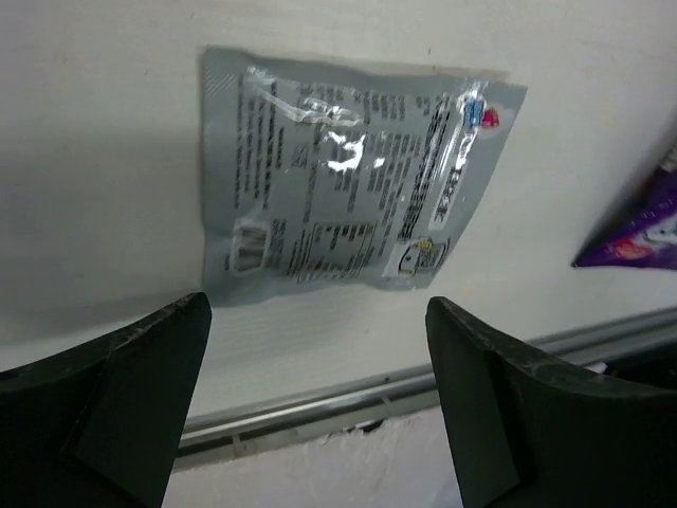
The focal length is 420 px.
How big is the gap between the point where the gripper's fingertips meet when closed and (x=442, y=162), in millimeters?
70

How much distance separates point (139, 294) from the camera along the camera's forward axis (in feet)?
0.477

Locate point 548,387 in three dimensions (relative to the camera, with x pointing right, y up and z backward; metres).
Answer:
(0.035, -0.021, -0.066)

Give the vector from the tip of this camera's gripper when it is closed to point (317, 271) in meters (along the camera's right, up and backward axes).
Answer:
(0.000, 0.012, -0.012)

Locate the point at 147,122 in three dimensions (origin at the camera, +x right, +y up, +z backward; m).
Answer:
(-0.051, 0.038, -0.115)

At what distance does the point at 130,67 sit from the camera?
0.106 meters

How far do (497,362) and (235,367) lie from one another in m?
0.127

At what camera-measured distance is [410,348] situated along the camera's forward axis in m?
0.224

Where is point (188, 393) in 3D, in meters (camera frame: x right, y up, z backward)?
(-0.045, -0.043, -0.130)

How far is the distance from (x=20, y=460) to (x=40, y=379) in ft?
0.045

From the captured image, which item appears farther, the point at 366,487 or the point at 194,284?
the point at 366,487

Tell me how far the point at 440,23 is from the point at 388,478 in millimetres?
292

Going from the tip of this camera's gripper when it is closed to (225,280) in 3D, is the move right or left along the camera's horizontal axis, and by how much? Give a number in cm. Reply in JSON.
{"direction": "left", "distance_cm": 3.3}

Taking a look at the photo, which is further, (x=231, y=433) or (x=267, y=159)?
(x=231, y=433)

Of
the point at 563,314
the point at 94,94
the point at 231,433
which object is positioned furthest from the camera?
the point at 563,314

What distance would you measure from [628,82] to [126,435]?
0.218 meters

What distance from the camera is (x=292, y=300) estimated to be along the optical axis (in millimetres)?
173

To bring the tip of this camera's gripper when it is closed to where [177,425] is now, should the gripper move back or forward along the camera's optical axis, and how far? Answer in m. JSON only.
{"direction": "back", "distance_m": 0.029}

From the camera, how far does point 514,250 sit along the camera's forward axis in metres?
0.207

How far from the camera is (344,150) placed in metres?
0.136

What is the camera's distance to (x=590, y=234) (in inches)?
8.77

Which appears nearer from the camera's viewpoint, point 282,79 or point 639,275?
point 282,79

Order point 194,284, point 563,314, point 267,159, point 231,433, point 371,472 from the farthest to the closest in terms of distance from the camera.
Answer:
point 371,472, point 563,314, point 231,433, point 194,284, point 267,159

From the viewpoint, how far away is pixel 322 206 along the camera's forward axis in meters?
0.143

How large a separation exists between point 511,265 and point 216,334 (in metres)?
0.149

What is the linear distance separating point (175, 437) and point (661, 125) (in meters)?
0.242

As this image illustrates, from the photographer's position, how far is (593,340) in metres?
0.302
